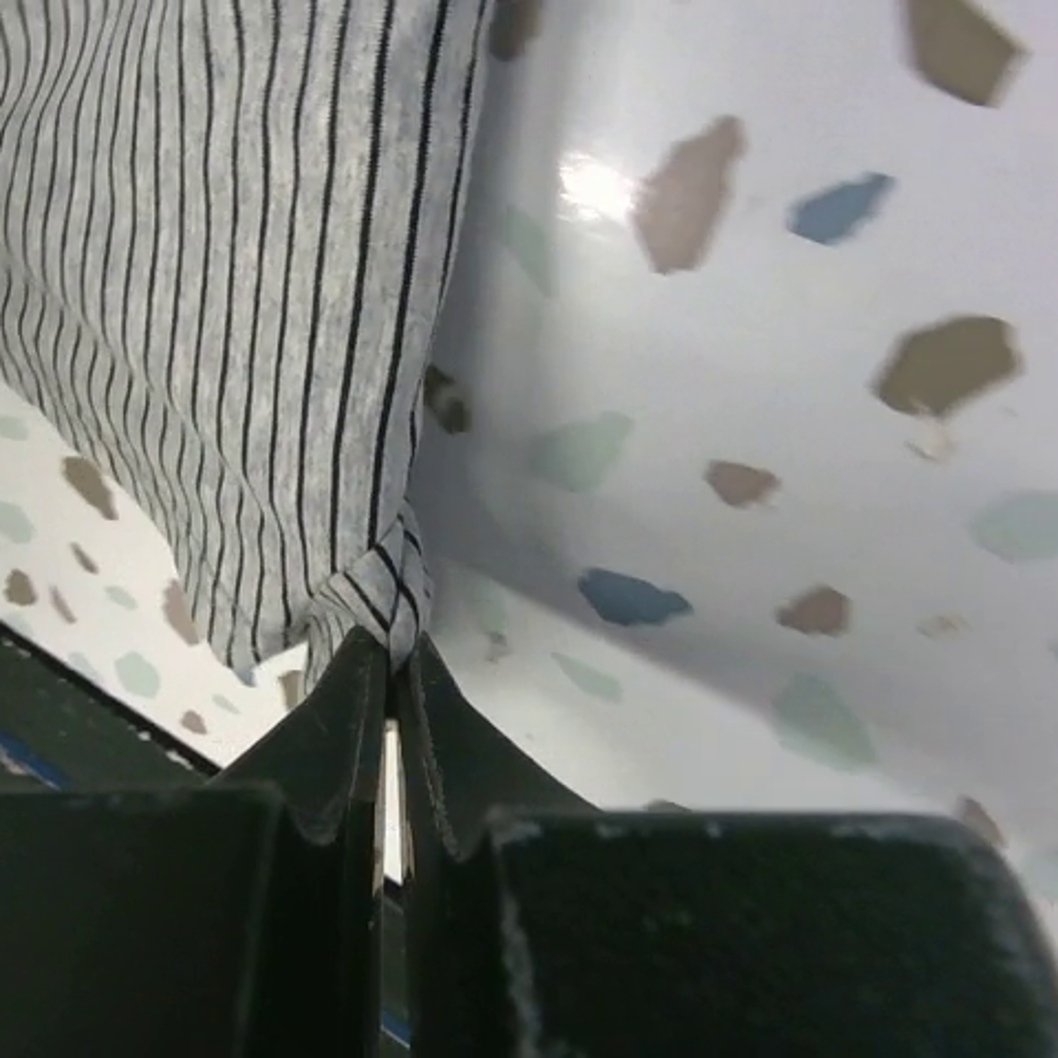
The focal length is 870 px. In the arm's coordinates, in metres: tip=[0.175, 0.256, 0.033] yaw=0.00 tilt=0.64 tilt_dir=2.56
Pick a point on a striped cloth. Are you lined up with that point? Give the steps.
Striped cloth: at (179, 210)
Where the gripper would land if lowered vertically: (466, 574)
Offset right in the picture ≈ -0.056 m
Offset up in the picture ≈ 0.064 m
Picture right, in the arm's axes = (cos(yaw), sin(yaw)) = (cos(0.00), sin(0.00)) = (1.000, 0.000)
Picture up, in the arm's axes = (-sin(yaw), cos(yaw)) = (0.000, 1.000)
Move = offset right * picture right + offset up * picture up = -0.056 * (1.000, 0.000) + 0.064 * (0.000, 1.000) = (-0.056, 0.064) m
Goal = tip + move = (0.175, 0.256) + (-0.056, 0.064) = (0.119, 0.320) m
Length of the move = sqrt((-0.056)^2 + 0.064^2) = 0.085 m
Lined up (within 0.02 m)? 0.085 >= 0.02, so no
